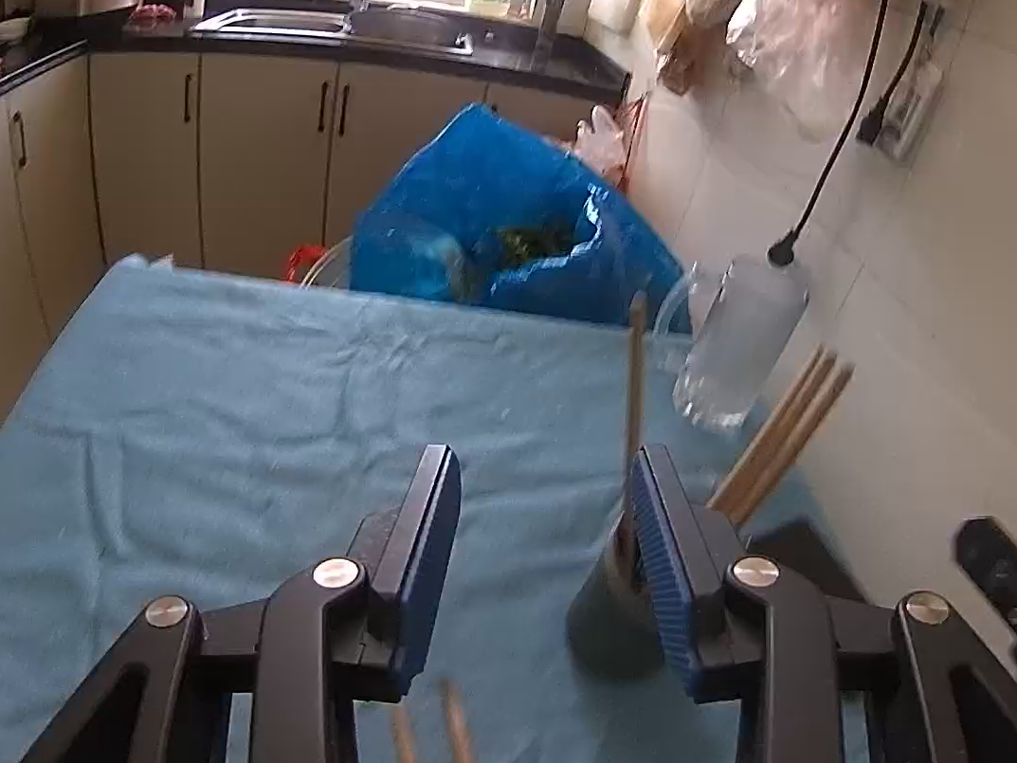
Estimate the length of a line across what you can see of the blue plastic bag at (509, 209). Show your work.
Actual span ≈ 38.2 cm
Edges: (382, 192), (651, 229)
Apparent span = √((651 - 382)² + (229 - 192)²) = 272 px
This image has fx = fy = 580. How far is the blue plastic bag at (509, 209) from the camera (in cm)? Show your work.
Distance = focal length × actual span / apparent span = 580 × 38.2 / 272 = 81.5 cm
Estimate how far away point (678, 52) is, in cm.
97.3
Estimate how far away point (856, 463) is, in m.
0.58
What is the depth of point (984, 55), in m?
0.42
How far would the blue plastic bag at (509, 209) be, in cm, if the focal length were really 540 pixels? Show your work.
Distance = focal length × actual span / apparent span = 540 × 38.2 / 272 = 75.8 cm
